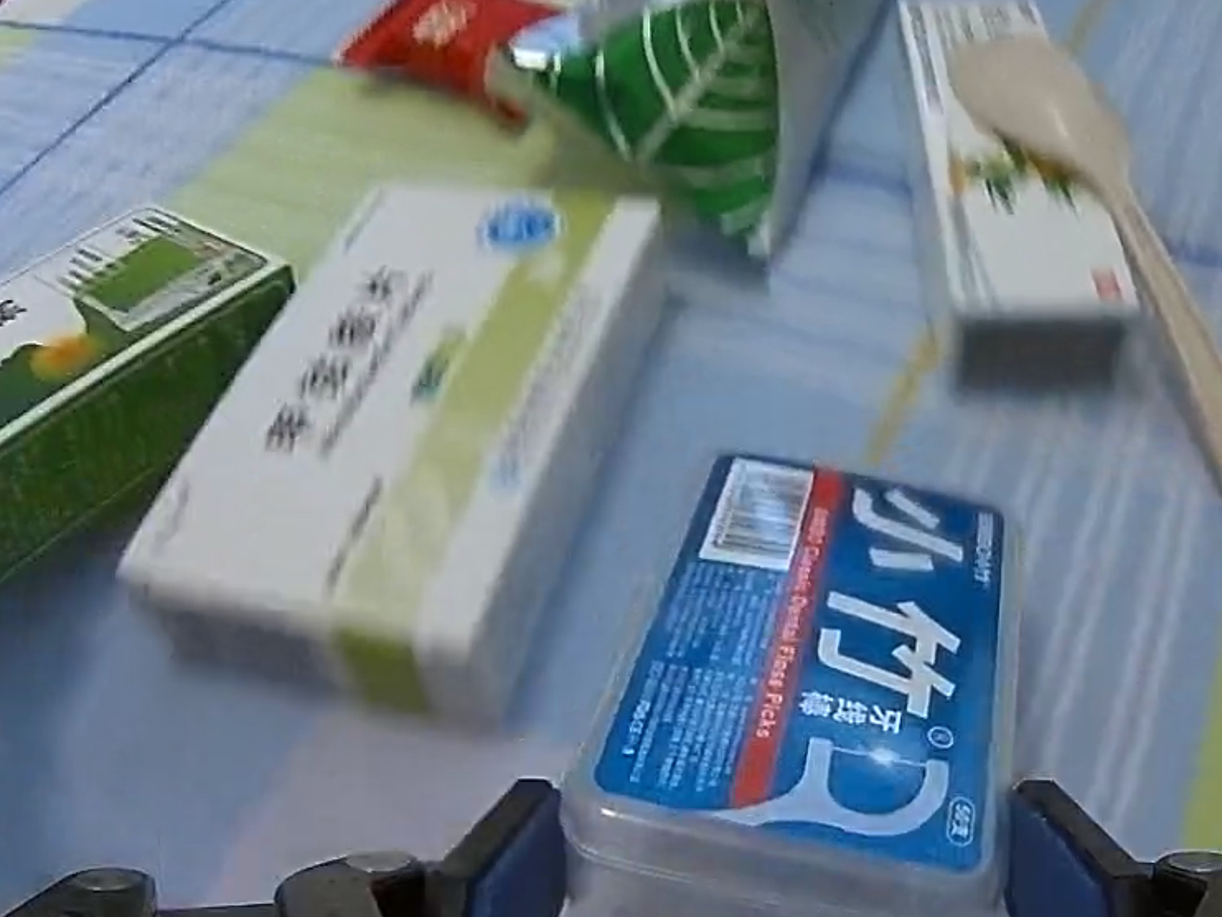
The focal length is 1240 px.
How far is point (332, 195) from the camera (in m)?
0.31
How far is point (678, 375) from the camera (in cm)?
26.3
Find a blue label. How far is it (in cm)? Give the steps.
Position in the image: (815, 675)
Edge pixels: (654, 618), (998, 696)
Size in the image = √((998 - 654)² + (696 - 618)²) = 353 px
True size ≈ 4.2 cm
Depth = focal length × true size / size in the image = 1240 × 4.2 / 353 = 14.8 cm
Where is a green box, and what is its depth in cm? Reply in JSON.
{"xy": [32, 378], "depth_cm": 20.5}
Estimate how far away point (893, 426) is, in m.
0.25
